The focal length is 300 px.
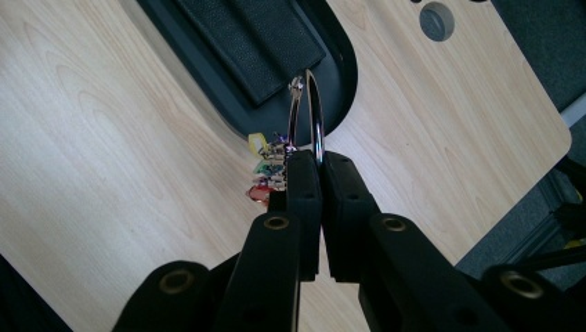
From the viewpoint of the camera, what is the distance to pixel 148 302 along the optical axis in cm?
5.2

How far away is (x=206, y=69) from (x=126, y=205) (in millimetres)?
155

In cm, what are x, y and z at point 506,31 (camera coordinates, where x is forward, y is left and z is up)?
(39.5, -28.4, 17.9)

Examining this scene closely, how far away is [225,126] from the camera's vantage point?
0.311 meters

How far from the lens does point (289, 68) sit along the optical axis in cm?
31.2

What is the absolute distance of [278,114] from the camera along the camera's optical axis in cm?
32.1

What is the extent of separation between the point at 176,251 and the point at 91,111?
0.514 ft

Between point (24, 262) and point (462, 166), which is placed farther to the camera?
point (462, 166)

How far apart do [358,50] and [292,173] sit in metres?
0.296

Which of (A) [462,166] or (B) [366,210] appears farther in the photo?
(A) [462,166]

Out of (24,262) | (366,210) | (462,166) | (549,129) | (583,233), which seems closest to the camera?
(366,210)

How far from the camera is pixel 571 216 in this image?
3.869 feet

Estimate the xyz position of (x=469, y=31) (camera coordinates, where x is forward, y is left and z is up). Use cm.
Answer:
(38.2, -22.6, 17.2)

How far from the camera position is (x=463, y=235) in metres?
0.373

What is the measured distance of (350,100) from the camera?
12.28 inches

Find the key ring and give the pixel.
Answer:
(313, 109)

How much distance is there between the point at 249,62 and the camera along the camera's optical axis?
29.6 cm

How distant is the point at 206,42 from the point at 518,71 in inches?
15.78
